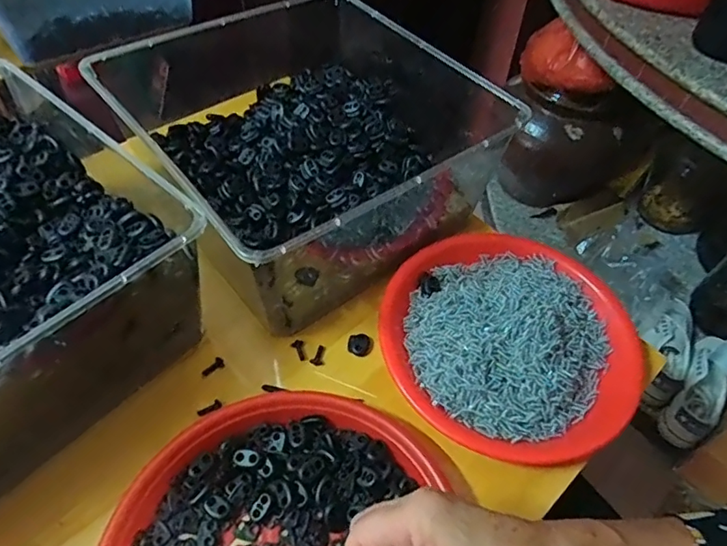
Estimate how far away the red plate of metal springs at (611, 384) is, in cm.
46.5
